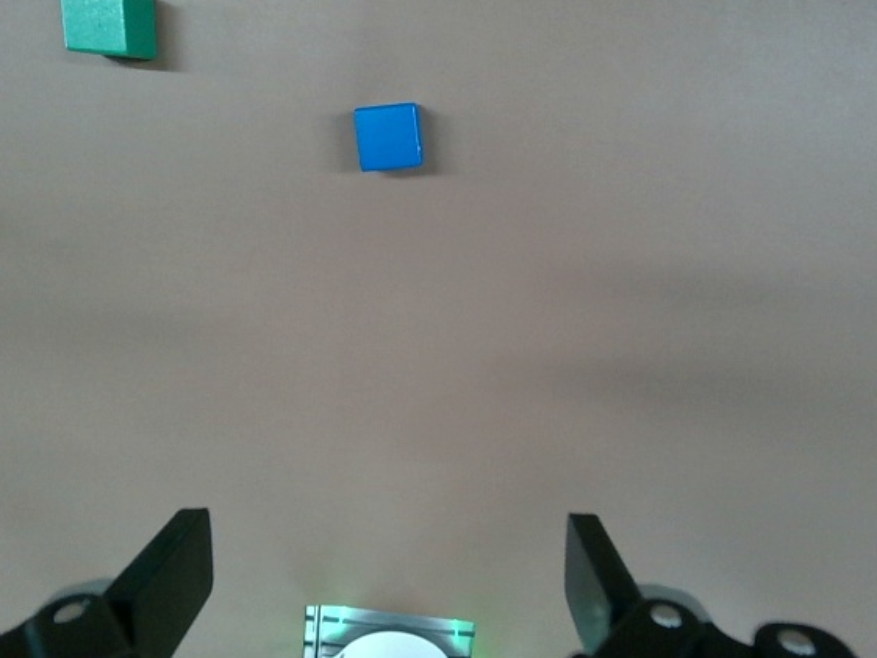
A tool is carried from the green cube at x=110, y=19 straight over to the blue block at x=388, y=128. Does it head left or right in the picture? Right
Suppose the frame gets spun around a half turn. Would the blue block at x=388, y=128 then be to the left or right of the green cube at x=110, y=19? Left
